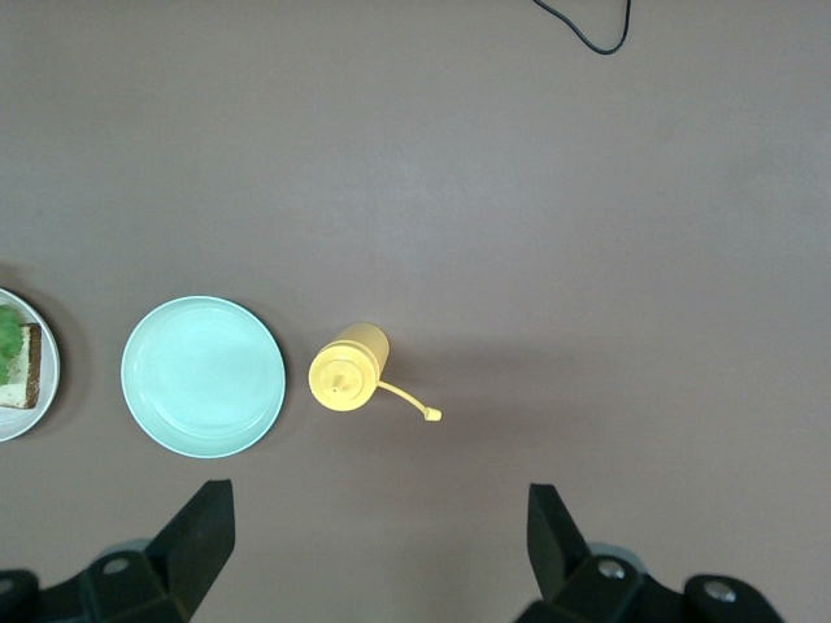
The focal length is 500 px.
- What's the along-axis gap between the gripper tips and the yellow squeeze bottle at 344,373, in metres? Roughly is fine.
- Around 0.28 m to go.
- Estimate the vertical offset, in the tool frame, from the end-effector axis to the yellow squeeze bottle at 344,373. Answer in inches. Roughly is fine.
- You'd move 1 in down.
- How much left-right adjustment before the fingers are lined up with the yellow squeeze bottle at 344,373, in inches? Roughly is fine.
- My estimate is 2 in left.
